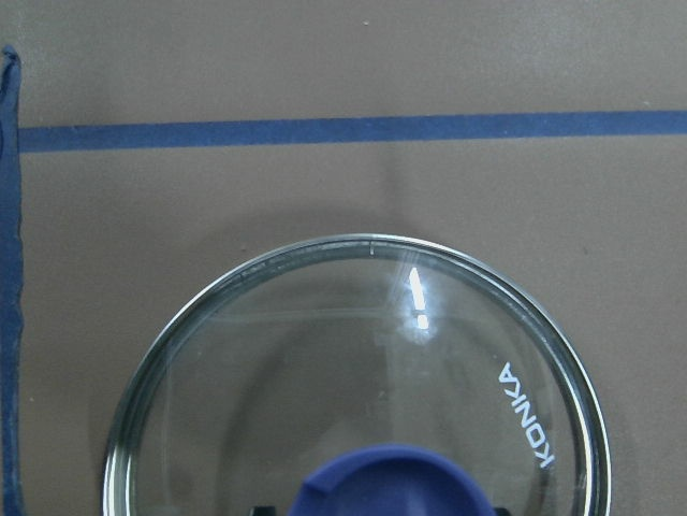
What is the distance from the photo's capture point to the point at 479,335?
19.6cm

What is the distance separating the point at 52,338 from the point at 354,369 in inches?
4.70

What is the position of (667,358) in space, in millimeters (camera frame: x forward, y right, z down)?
(201, 130, 39)

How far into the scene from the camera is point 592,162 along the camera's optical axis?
20.2cm

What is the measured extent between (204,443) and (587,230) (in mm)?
174

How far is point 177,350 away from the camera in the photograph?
0.636ft

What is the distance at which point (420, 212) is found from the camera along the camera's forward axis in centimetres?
20.0

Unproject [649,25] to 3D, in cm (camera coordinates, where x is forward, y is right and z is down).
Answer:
(20.4, 12.6, -9.7)

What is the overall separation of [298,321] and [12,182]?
4.96 inches

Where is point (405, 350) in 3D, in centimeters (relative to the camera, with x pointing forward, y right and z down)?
(19.6, 2.4, 3.5)

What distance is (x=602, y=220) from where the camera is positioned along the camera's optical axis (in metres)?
0.202

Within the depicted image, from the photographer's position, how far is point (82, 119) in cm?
19.8

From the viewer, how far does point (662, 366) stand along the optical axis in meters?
0.201

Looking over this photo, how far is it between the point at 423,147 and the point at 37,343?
17.1 centimetres

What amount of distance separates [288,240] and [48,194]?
0.096m

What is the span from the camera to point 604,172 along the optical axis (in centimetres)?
20.2

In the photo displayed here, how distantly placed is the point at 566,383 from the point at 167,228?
0.167 metres

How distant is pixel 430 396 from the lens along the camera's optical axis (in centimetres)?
19.6
